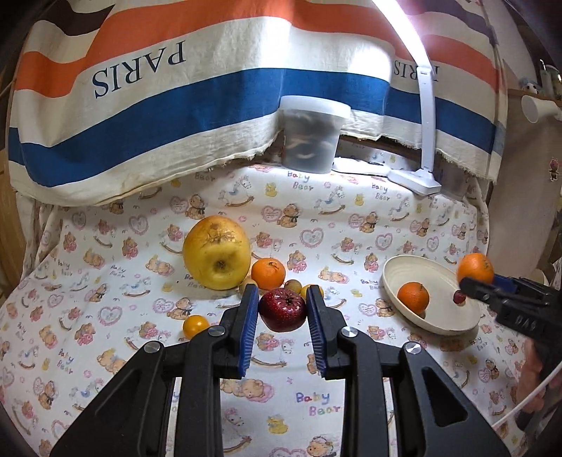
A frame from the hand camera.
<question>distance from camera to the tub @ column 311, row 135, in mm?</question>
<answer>Somewhere near 270 millimeters.</answer>
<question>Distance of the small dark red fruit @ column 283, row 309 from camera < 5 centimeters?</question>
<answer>Nope</answer>
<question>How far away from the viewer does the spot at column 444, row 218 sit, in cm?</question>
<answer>Estimated at 34.7 centimeters.</answer>
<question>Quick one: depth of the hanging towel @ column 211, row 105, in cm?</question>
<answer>20.4 centimeters.</answer>
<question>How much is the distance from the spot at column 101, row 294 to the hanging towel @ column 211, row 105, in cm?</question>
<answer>It's about 27.8 centimeters.</answer>
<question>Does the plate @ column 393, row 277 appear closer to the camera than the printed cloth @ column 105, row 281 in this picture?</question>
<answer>Nope</answer>
